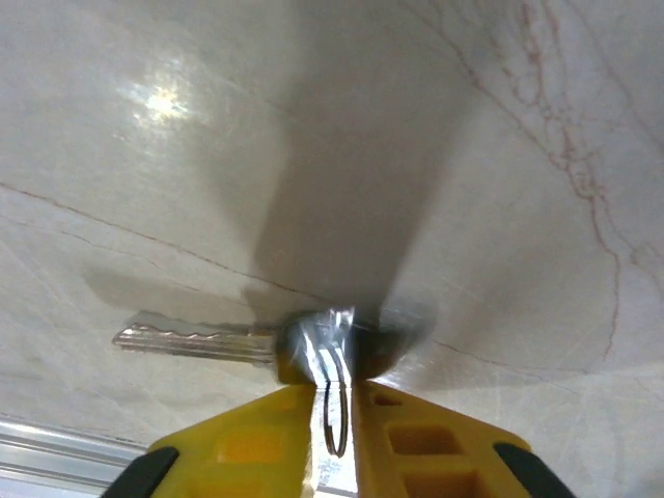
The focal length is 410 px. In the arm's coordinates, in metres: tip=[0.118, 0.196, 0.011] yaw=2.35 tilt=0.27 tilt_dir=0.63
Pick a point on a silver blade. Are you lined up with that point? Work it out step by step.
Silver blade: pixel (153, 332)
Spot straight below the gripper: (333, 404)
Error right in the image ~ -0.038 m
Error up in the image ~ 0.019 m
Image right, in the arm's axes = (cos(yaw), sin(yaw)) = (cos(2.35), sin(2.35)) = (-0.703, 0.711)
Image up, in the arm's axes = (-sin(yaw), cos(yaw)) = (-0.711, -0.703)
Move = error right * image right + error up * image up = -0.038 * (-0.703, 0.711) + 0.019 * (-0.711, -0.703) = (0.013, -0.040) m
New position = tip + move = (0.118, 0.196) + (0.013, -0.040) = (0.131, 0.156) m
Distance to move = sqrt(0.013**2 + (-0.040)**2) = 0.042 m
Lined up (within 0.02 m)? 0.042 >= 0.02, so no
